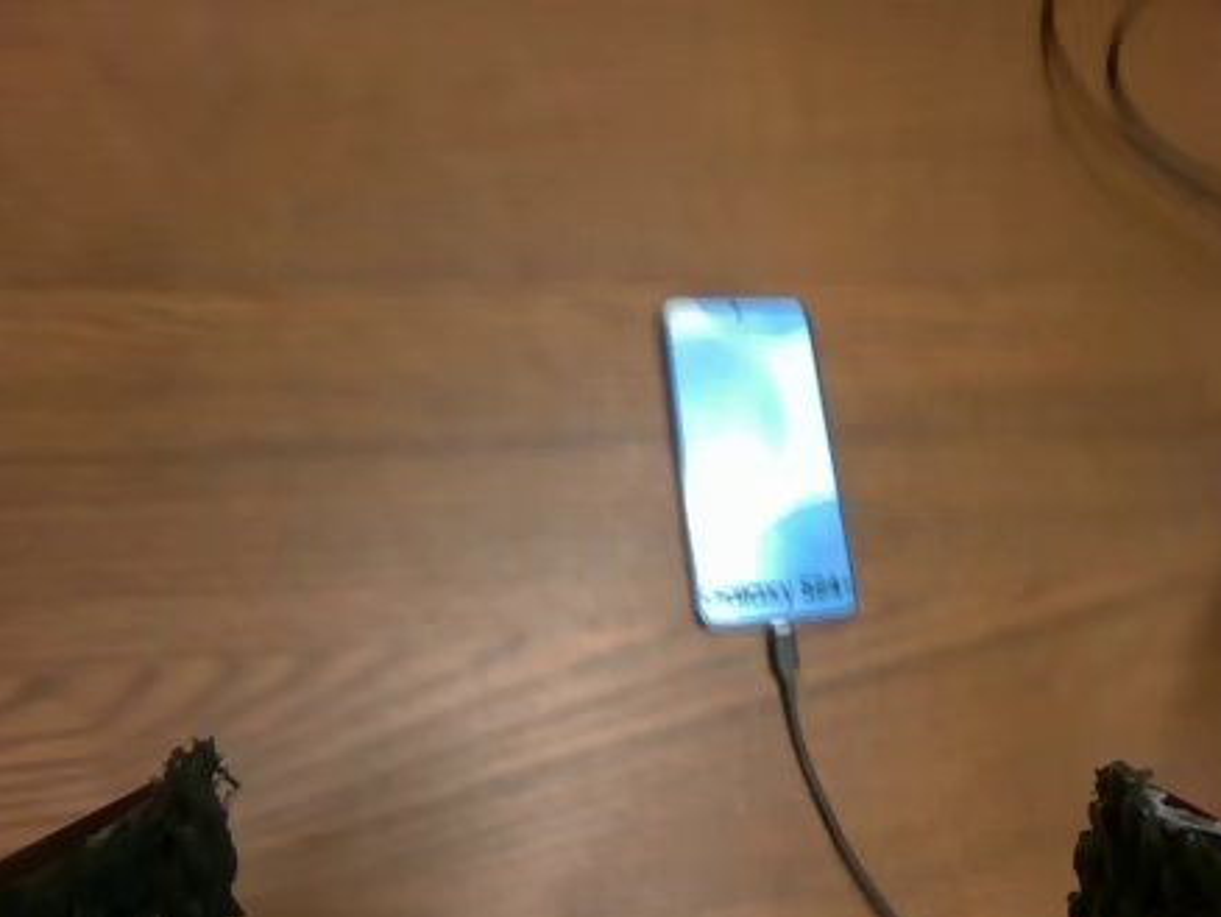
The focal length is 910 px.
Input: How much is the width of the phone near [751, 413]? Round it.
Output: About 7 cm
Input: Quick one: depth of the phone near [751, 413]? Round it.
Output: About 43 cm
